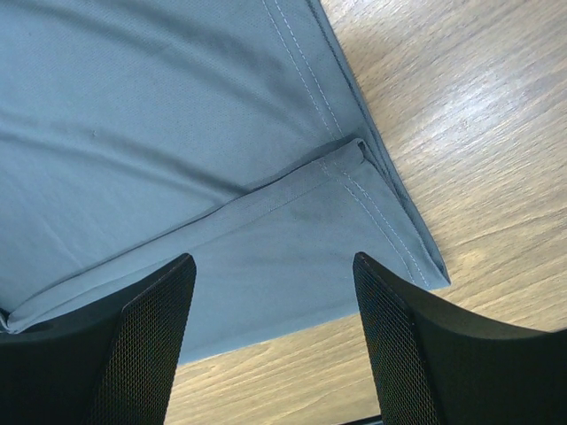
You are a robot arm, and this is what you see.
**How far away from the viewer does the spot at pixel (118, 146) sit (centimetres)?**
23.4

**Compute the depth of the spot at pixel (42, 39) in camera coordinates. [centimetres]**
21.1

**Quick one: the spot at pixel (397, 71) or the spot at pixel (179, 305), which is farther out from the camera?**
spot at pixel (397, 71)

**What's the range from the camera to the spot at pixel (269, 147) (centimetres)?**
21.4

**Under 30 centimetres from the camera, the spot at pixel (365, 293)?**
Yes.

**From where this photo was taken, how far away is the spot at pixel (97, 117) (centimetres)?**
22.7

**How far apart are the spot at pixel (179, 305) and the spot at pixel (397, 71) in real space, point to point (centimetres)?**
15.6

